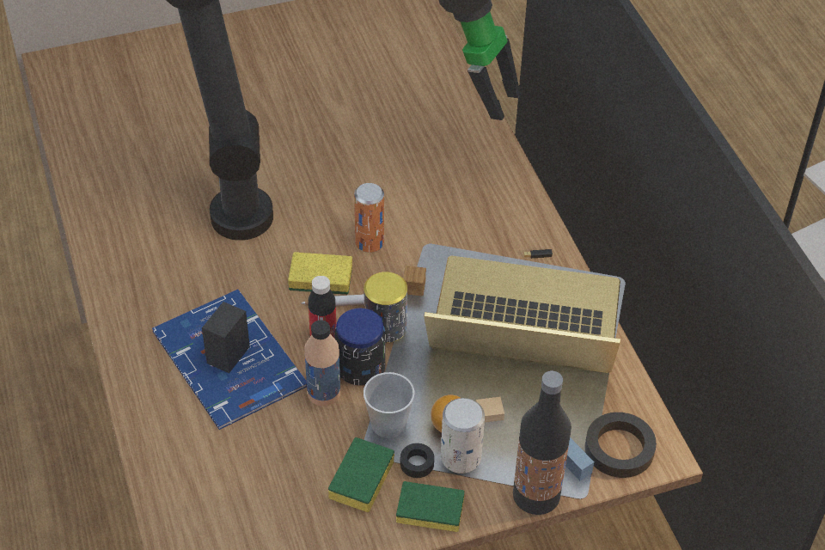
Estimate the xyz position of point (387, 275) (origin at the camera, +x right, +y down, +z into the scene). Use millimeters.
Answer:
(-43, 1, 2499)

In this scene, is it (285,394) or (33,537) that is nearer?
(285,394)

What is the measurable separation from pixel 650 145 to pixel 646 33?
22.8cm

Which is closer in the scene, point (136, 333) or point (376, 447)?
point (376, 447)

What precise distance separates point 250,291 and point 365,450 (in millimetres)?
423

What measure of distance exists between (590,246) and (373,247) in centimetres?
86.6

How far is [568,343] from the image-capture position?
7.748 ft

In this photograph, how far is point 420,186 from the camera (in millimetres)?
2801

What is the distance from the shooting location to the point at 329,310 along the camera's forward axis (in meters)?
2.464

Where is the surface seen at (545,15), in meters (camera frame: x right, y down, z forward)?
(0.301, -0.587, 3.325)

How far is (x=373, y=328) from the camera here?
2417 mm

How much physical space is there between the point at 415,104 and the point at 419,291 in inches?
20.15

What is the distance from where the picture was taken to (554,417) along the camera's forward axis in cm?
215.7

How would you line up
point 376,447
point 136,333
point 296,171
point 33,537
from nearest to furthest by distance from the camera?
point 376,447, point 136,333, point 296,171, point 33,537

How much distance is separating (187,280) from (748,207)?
3.292ft

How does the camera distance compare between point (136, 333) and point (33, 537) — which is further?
point (33, 537)

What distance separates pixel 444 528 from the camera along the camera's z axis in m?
2.292

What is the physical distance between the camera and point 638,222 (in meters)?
3.076

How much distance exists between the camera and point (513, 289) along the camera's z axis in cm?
261.2

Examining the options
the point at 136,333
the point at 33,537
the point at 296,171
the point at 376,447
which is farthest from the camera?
the point at 33,537

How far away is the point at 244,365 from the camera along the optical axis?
249.6cm

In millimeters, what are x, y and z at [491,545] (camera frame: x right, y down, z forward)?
(176, 605, 3284)

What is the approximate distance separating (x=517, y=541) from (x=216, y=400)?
108.7 cm
